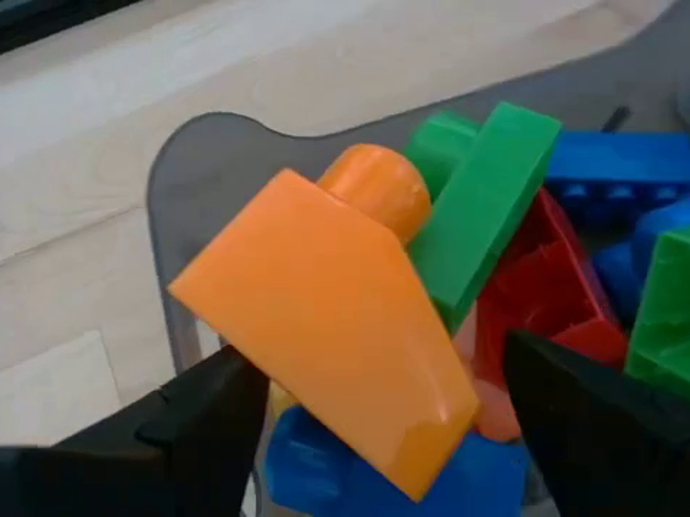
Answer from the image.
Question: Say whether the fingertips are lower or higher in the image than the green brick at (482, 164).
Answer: lower

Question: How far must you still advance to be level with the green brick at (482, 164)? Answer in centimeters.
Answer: 3.4 centimeters

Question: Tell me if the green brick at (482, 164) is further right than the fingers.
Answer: yes

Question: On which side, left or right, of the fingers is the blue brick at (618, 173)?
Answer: right

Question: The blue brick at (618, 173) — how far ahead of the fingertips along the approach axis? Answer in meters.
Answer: 0.049 meters

